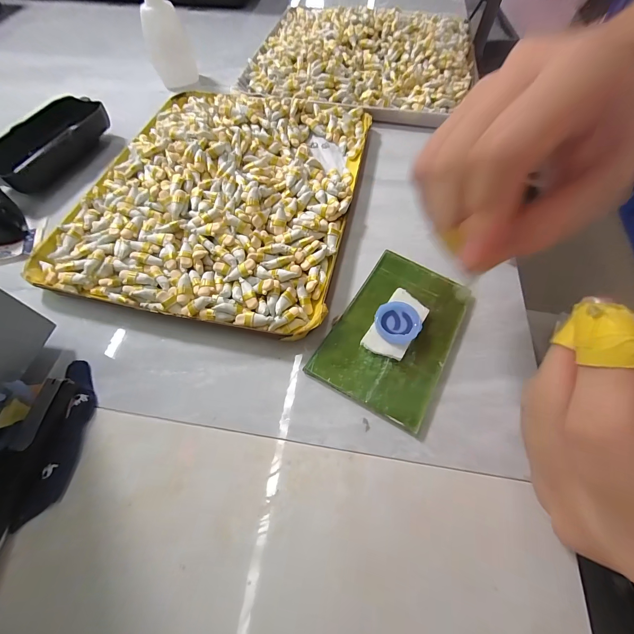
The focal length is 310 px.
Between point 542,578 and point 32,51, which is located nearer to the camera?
point 542,578

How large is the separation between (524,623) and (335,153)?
1.041 ft

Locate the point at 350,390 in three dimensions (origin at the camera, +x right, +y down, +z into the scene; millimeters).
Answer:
(19, 41, 171)

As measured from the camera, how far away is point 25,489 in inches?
5.92

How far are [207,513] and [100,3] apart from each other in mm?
677

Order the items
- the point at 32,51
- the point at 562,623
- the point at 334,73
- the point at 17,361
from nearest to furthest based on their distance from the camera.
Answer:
the point at 562,623 < the point at 17,361 < the point at 334,73 < the point at 32,51

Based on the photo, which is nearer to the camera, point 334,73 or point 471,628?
point 471,628

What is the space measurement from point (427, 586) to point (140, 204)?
284mm

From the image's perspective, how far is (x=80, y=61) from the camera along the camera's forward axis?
0.363 m

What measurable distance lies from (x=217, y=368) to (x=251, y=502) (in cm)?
7.3

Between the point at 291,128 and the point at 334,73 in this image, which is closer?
the point at 291,128

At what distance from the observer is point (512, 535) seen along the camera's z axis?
0.140 m

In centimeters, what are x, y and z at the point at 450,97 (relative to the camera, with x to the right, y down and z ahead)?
(13.0, -21.3, 29.9)

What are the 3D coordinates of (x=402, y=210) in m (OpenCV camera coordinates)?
(0.067, -0.084, 0.243)

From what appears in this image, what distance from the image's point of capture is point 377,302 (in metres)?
0.199

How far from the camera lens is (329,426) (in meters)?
0.166

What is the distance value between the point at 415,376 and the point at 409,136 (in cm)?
23.7

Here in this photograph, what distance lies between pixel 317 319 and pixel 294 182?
0.115 metres

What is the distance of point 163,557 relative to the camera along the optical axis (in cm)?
13.7

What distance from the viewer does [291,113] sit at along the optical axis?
0.280 meters

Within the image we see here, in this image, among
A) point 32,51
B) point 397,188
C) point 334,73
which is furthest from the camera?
point 32,51

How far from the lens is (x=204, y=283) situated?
190 mm

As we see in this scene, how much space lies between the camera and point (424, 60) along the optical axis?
0.317m
